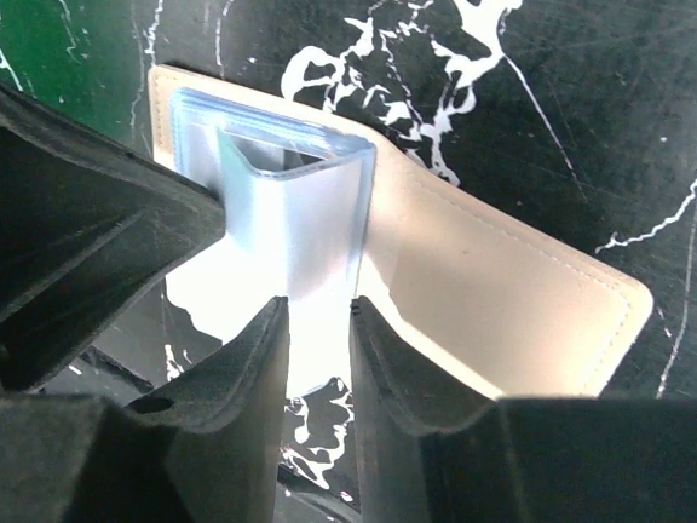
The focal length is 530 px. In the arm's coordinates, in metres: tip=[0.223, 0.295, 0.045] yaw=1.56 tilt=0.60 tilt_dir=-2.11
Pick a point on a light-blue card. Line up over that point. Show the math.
Light-blue card: pixel (294, 213)
Going straight down, the gripper lands at: (360, 256)
Gap right in the picture ≈ -0.012 m
Gap up in the picture ≈ 0.022 m
Picture right, in the arm's axes = (cos(yaw), sin(yaw)) = (cos(1.56), sin(1.56)) = (0.011, 1.000)
Picture up, in the arm's axes = (-sin(yaw), cos(yaw)) = (-1.000, 0.011)
Move = gap right · picture right + gap up · picture up = -0.012 · (0.011, 1.000) + 0.022 · (-1.000, 0.011) = (-0.022, -0.012) m
Target = tip + move = (0.223, 0.295) + (-0.022, -0.012) = (0.201, 0.283) m
Distance to move = √((-0.022)² + (-0.012)²) = 0.025 m
Lined up already (within 0.02 m)? 0.025 ≥ 0.02, so no
